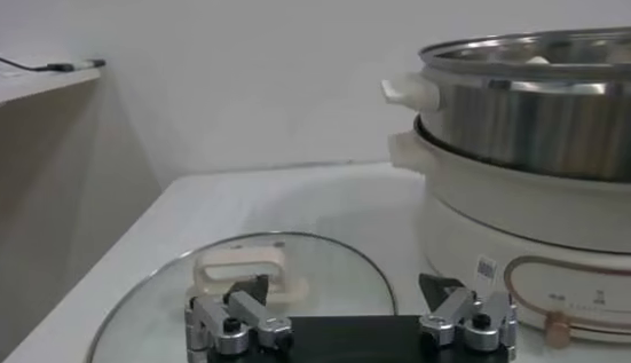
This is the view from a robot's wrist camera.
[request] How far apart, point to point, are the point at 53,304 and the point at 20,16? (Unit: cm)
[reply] Around 61.6 cm.
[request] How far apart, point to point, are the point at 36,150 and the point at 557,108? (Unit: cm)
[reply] Around 83.6 cm.
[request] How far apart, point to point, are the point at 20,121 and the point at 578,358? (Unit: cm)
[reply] Around 88.9 cm.
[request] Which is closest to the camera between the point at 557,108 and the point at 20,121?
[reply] The point at 557,108.
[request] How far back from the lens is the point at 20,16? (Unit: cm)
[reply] Around 63.0 cm.
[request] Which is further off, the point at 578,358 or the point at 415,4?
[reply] The point at 415,4.
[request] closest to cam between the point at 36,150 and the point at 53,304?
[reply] The point at 36,150.
